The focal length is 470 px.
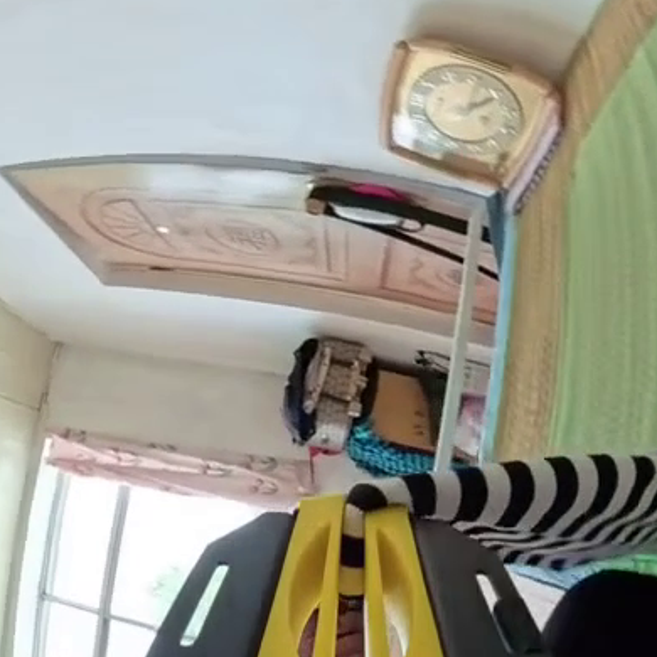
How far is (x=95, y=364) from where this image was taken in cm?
417.6

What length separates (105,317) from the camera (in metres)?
3.591

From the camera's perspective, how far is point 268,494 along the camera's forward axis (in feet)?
12.012

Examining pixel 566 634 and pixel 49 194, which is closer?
pixel 566 634

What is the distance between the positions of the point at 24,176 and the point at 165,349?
2.185 meters

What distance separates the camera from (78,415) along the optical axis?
4.019m

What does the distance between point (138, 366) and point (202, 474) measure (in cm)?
117.9

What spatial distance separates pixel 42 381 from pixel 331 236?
3.257m

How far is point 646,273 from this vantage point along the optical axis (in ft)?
2.142

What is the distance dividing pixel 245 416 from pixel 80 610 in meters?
2.498

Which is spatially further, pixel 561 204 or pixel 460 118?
pixel 460 118

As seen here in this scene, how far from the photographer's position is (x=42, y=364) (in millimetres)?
4027

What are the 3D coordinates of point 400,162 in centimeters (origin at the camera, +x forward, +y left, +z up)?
(174.3, -24.9, 61.9)

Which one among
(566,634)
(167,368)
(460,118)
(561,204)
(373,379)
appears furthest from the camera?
(167,368)

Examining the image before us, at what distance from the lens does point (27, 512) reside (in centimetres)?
369.3

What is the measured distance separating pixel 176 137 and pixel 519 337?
4.851 feet

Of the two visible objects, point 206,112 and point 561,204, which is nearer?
point 561,204

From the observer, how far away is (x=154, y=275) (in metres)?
3.051

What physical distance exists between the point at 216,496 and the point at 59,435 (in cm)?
162.1

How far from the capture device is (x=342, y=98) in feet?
5.048

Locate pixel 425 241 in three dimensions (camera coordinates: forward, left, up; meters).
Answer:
(1.950, -0.383, 0.364)

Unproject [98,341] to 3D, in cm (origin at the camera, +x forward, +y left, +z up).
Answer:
(406.8, 205.0, 0.0)

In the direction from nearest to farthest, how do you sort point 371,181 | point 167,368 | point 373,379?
point 371,181
point 373,379
point 167,368
